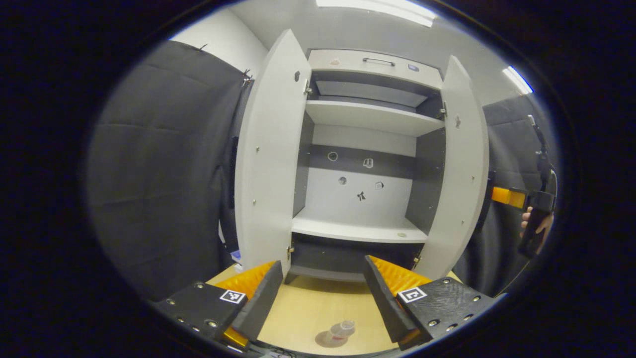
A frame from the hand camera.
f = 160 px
What is the depth value of the cabinet at [365, 117]?
Answer:
51.9 cm
What is the depth value of the surface at [299, 214]?
Answer:
62.8 cm
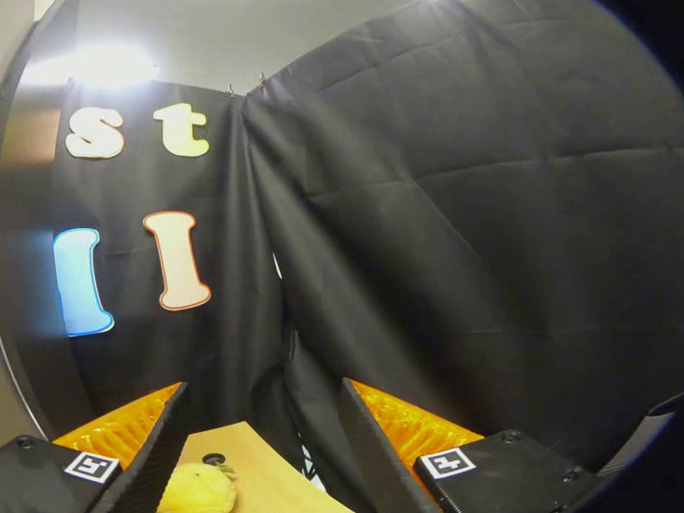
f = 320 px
What is the depth value of the surface at [461, 318]?
Answer:
57.3 cm
What is the depth value of the surface at [336, 124]?
Answer:
75.0 cm
